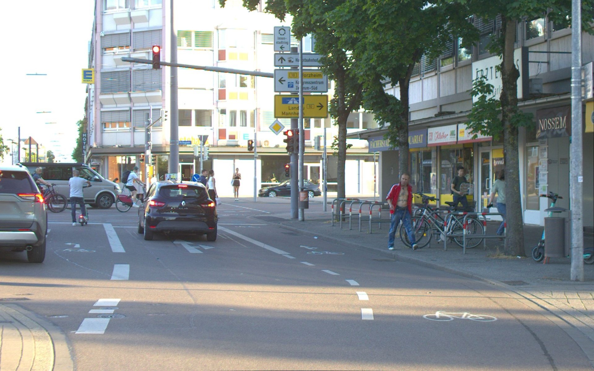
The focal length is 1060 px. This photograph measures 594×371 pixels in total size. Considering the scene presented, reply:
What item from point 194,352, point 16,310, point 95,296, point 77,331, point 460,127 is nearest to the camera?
point 194,352

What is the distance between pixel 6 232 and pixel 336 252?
25.7 feet

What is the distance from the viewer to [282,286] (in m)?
14.7

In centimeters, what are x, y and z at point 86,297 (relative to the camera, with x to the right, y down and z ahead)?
(-250, 138, 1271)

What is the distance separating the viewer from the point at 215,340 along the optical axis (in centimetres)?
933

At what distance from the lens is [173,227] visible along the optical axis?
24.8 metres

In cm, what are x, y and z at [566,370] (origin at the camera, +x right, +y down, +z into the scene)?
(211, 146, 826)

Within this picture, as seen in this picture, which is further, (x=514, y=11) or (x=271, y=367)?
(x=514, y=11)

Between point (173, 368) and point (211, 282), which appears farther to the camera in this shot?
point (211, 282)

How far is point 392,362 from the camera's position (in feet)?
27.6

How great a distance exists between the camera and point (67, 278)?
50.4 ft

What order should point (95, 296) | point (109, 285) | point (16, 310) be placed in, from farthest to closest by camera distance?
1. point (109, 285)
2. point (95, 296)
3. point (16, 310)

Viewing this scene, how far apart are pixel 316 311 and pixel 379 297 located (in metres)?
1.91

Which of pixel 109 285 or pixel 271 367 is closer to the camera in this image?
pixel 271 367

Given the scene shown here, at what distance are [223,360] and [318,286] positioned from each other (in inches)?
253

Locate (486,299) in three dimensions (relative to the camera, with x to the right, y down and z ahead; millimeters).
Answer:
(2378, 1455, 13170)

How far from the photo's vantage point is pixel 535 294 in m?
13.9

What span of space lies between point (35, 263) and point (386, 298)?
7150 millimetres

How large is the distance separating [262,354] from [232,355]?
0.81 feet

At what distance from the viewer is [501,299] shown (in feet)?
43.2

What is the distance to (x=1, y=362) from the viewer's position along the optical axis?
311 inches

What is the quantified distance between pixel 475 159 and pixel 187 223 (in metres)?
13.7

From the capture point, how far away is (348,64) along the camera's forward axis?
3297 cm
